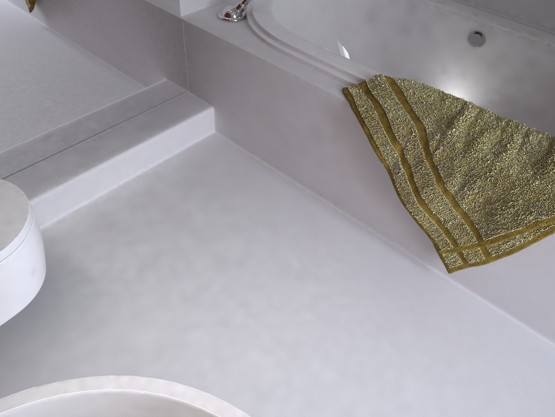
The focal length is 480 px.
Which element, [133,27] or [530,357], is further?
[133,27]

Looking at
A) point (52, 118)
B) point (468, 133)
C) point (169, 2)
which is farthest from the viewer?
point (169, 2)

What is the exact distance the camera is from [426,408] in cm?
130

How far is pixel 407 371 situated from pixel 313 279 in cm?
40

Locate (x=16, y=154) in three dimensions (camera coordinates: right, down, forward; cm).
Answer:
(-89, -18, 164)

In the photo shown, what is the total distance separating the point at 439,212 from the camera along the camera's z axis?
1437 millimetres

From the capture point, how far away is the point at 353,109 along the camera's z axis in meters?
1.50

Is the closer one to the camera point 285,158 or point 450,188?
point 450,188

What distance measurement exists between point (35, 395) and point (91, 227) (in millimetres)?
1365

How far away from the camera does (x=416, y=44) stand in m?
2.19

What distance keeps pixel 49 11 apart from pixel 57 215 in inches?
26.5

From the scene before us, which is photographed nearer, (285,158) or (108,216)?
(108,216)

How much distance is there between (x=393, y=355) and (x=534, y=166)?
25.7 inches

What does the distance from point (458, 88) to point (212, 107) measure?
3.59ft

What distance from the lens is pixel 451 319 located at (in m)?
1.50

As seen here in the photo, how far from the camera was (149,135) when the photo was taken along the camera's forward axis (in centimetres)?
187

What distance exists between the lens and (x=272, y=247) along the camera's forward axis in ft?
5.48

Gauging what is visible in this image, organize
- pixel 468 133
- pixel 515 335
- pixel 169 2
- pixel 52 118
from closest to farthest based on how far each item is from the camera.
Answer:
pixel 468 133 → pixel 515 335 → pixel 52 118 → pixel 169 2

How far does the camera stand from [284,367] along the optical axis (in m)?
1.36

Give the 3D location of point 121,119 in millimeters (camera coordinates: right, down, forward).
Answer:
(-617, -353, 1904)

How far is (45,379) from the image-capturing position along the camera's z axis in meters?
1.30

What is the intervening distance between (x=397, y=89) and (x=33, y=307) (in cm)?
129

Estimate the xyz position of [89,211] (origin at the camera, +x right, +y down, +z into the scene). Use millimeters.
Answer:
(-681, 11, 1742)
